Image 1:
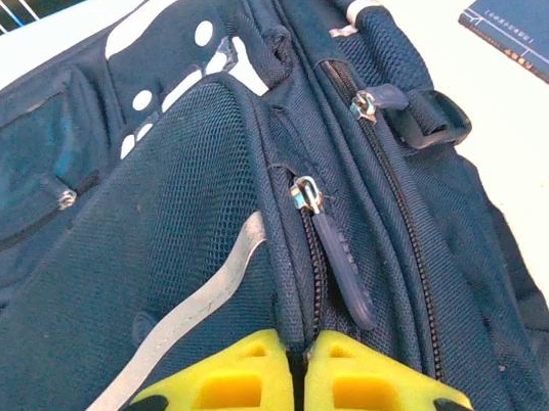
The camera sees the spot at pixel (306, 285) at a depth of 9 cm.
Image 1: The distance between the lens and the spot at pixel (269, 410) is 6 cm.
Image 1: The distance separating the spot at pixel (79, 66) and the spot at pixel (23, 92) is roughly 6 cm.
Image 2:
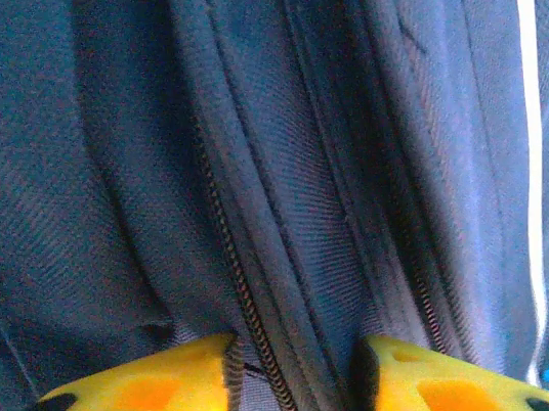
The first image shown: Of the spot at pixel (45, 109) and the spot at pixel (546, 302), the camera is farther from the spot at pixel (45, 109).
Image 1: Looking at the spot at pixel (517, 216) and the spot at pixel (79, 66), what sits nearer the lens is the spot at pixel (517, 216).
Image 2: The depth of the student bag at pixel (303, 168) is 8 cm.
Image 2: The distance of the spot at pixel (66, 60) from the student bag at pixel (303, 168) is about 4 cm.
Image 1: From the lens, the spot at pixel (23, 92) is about 35 cm away.
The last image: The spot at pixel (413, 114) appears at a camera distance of 7 cm.
